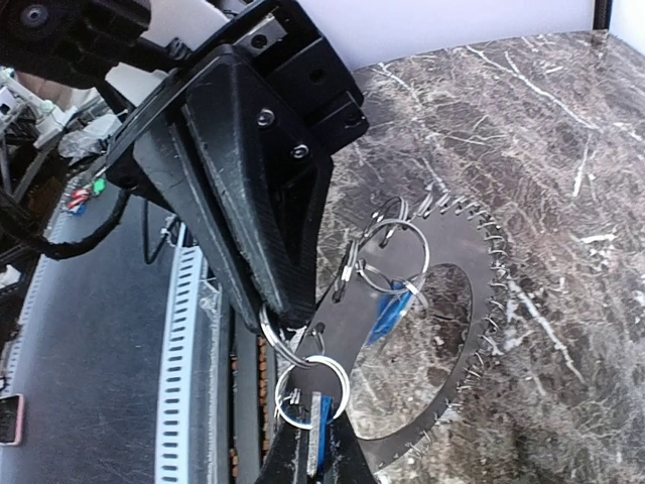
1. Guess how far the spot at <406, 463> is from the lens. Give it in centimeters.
20.8 centimeters
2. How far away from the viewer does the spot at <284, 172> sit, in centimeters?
12.6 centimeters
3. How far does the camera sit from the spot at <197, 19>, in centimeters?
10.2 centimeters
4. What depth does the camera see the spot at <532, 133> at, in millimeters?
341 millimeters
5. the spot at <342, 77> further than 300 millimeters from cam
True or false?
false
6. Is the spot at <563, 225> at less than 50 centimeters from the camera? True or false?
true
